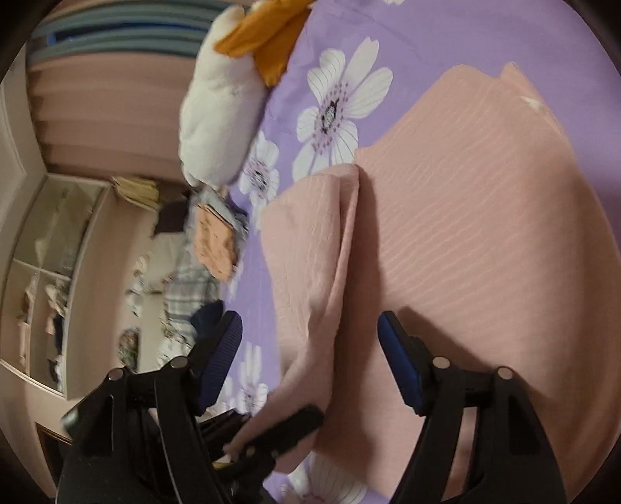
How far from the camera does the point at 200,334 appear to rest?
870 mm

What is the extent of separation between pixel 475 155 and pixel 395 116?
0.333 feet

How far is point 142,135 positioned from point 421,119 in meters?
1.730

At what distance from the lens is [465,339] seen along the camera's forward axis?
0.288 ft

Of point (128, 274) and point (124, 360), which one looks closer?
point (124, 360)

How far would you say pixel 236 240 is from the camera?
2.278ft

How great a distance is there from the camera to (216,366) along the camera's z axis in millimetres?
77

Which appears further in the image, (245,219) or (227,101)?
(245,219)

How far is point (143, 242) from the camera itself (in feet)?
5.027

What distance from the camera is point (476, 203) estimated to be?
0.091m

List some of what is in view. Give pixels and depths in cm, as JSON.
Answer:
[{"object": "orange folded cloth", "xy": [214, 240], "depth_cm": 73.2}, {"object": "garment", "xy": [485, 233], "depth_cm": 8.6}]

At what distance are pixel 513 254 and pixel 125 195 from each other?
7.070 feet

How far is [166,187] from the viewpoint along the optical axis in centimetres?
159.9

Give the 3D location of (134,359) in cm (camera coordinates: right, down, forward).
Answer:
(-111.5, 66.7, 107.0)

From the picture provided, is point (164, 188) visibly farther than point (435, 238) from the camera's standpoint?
Yes

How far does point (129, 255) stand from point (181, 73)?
1.370m

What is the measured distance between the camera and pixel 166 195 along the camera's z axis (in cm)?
160.9

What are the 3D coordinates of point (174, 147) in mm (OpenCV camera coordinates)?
(-942, -727, 1311)
